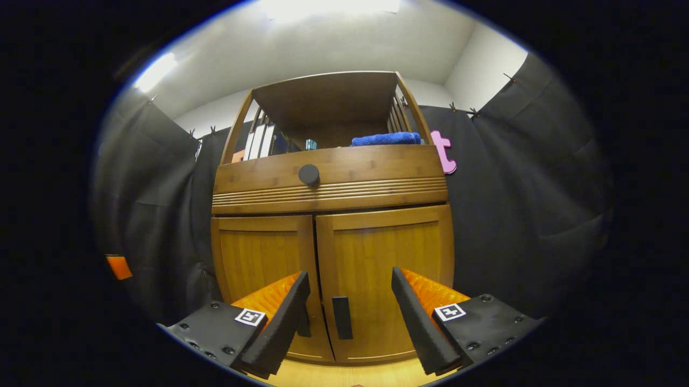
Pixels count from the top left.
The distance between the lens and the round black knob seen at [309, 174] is 12.6 inches.
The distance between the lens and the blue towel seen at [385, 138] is 17.0 inches.
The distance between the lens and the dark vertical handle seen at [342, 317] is 11.2 inches.
